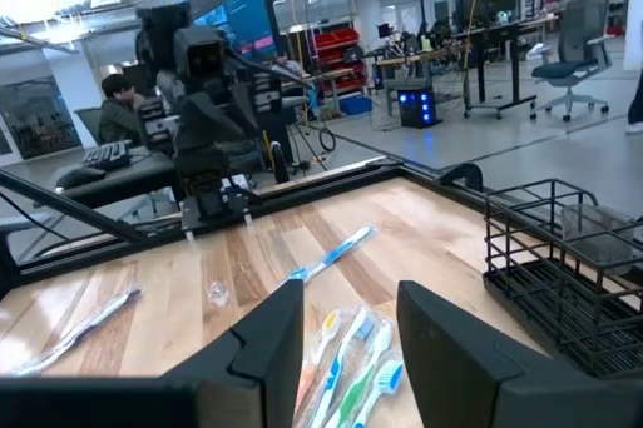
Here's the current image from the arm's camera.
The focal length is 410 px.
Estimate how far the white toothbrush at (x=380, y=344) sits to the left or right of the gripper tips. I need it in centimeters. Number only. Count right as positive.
+5.0
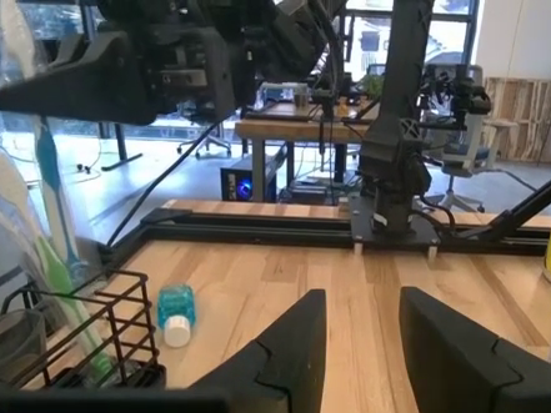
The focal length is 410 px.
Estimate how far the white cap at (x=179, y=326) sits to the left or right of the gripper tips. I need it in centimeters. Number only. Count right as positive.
-15.1
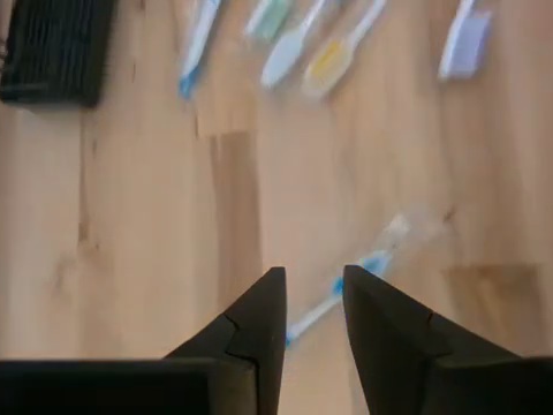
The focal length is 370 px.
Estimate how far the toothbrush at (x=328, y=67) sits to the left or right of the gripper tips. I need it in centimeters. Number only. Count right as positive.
+1.4
